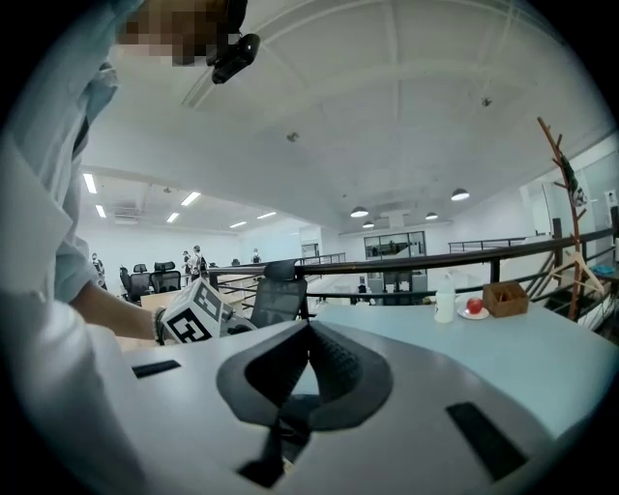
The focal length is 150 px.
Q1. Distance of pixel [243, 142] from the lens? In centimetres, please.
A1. 217.7

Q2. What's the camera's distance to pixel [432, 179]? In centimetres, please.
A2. 393.5

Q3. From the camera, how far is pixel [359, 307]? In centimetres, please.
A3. 82.4

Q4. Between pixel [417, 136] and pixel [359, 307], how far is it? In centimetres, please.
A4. 399.8

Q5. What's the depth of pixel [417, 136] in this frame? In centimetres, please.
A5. 244.2

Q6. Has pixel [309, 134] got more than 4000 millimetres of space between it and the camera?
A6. no

